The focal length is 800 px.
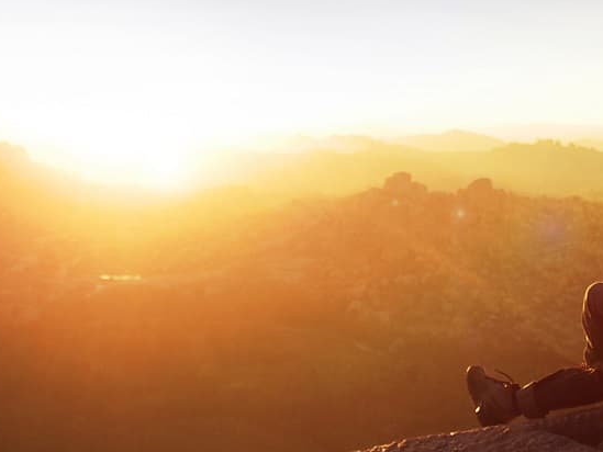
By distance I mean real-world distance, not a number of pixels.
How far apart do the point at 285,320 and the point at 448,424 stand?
26.2ft

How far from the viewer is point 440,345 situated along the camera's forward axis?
21.5 meters

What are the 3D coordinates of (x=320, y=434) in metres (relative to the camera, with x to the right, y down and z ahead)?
(0.40, 4.30, 16.33)

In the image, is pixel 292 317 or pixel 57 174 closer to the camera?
pixel 292 317

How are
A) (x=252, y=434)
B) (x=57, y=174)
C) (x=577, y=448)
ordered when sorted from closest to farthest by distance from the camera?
(x=577, y=448) < (x=252, y=434) < (x=57, y=174)

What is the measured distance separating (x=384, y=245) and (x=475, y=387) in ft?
76.1

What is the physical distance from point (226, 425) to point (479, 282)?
11.1 metres

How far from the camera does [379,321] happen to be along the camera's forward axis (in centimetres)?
2322

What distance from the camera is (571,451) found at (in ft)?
15.9

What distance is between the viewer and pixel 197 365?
2029cm

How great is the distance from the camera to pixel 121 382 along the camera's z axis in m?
19.2

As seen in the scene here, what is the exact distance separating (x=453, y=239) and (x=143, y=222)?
16.9m

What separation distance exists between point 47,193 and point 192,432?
26.8m

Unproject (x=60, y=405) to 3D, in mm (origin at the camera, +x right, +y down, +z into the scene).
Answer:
(-5029, 3813, 17509)

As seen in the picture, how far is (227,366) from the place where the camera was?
799 inches

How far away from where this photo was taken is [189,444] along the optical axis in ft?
50.8

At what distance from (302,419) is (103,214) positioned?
88.3 ft

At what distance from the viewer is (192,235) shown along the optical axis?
34394 mm

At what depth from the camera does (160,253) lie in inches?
1258

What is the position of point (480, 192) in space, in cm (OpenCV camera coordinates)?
(694, -129, 3030)

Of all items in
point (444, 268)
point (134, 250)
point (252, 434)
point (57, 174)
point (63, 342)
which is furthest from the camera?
point (57, 174)

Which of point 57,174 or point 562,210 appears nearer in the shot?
point 562,210

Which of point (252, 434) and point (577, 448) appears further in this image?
point (252, 434)
